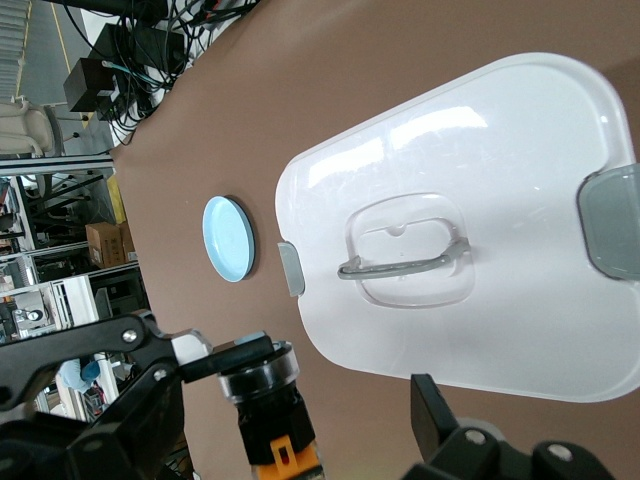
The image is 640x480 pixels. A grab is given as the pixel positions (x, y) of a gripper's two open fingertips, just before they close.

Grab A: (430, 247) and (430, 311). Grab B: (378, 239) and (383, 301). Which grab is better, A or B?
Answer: B

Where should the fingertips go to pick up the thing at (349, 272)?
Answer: [[377, 240], [378, 299]]

